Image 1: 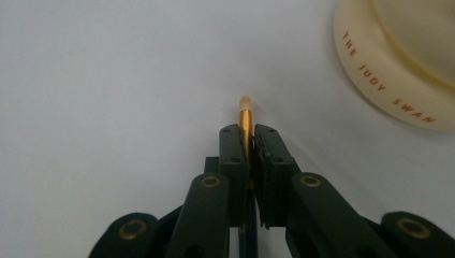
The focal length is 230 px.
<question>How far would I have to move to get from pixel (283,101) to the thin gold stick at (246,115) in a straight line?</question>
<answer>~32 millimetres</answer>
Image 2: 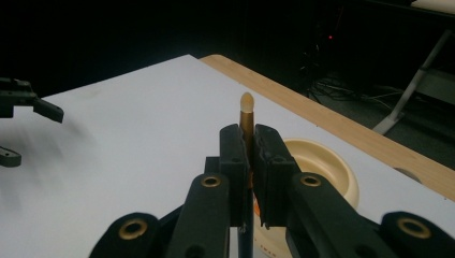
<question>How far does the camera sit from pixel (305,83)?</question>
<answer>~1806 millimetres</answer>
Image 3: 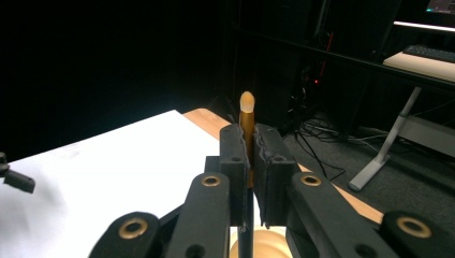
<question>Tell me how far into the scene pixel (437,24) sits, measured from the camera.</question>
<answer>~1232 millimetres</answer>
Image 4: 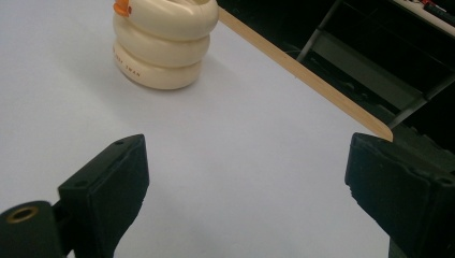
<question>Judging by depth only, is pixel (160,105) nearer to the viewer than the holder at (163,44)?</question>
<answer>No</answer>
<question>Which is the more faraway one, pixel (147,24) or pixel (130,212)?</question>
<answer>Pixel (147,24)</answer>
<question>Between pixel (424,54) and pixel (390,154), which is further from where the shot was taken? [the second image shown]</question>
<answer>Pixel (424,54)</answer>
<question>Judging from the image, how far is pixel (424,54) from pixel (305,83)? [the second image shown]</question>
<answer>~802 millimetres</answer>
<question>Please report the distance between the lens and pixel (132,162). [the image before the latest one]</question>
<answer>~457 millimetres</answer>
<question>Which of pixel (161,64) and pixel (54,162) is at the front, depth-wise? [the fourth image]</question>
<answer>Pixel (54,162)</answer>
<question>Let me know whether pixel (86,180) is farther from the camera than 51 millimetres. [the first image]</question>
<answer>Yes</answer>
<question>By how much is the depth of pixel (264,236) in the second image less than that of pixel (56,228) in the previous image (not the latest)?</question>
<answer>100 millimetres</answer>
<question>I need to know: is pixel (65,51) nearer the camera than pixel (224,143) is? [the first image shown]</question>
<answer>No</answer>
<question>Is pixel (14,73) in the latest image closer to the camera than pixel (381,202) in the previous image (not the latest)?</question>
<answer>Yes</answer>
